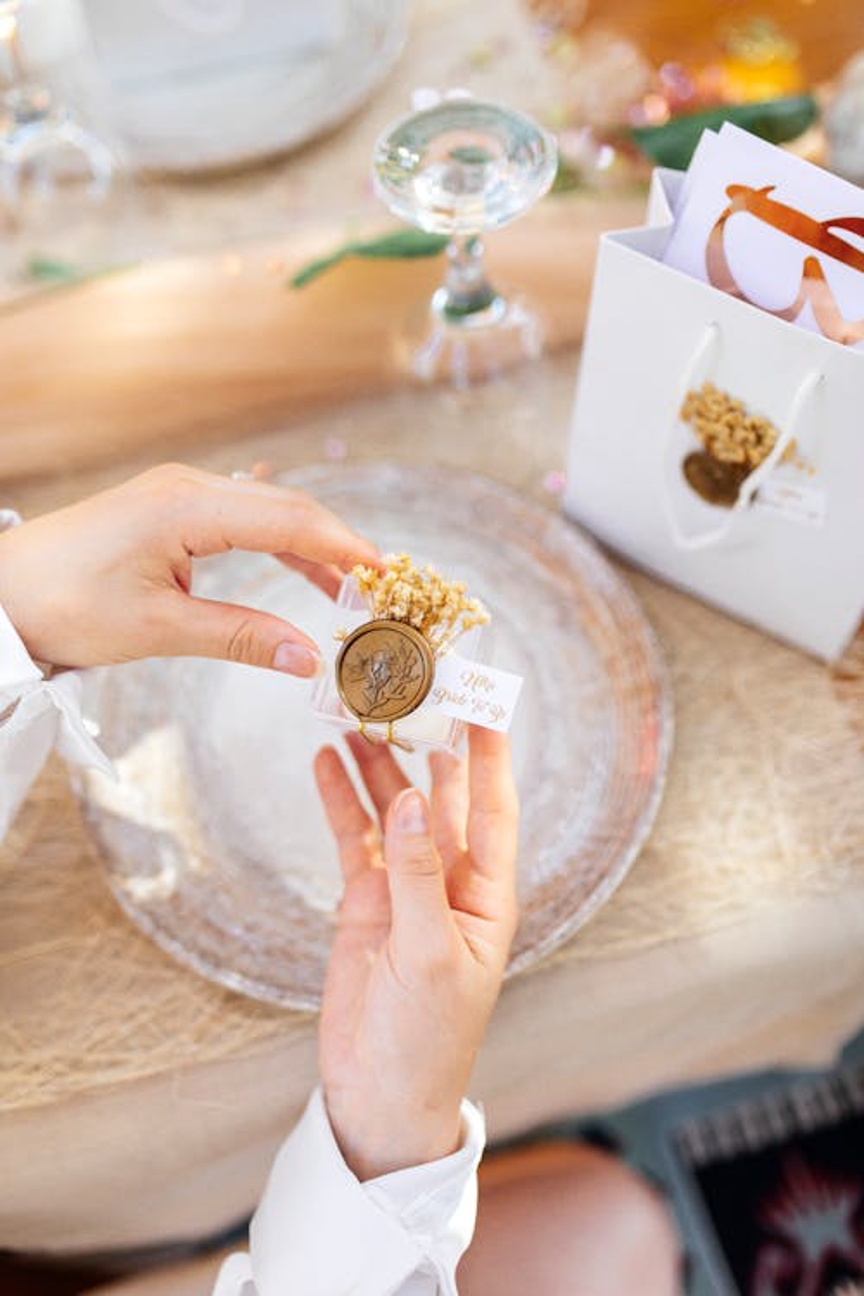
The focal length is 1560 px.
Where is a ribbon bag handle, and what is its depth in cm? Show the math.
Pixel: (759, 472)
Edges: (704, 548), (719, 325)
Span in the image = √((719 − 704)² + (548 − 325)²) = 224 px
Actual span ≈ 9.6 cm
Distance = focal length × actual span ÷ span in the image = 1560 × 9.6 ÷ 224 = 66.9 cm
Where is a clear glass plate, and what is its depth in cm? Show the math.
Pixel: (261, 738)
Edges: (106, 863), (640, 619)
Span in the image = √((640 − 106)² + (863 − 619)²) = 587 px
Actual span ≈ 28.6 cm
Distance = focal length × actual span ÷ span in the image = 1560 × 28.6 ÷ 587 = 76.0 cm
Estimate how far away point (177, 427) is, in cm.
85.7
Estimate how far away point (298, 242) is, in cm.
87.8
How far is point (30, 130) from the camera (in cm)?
90.6
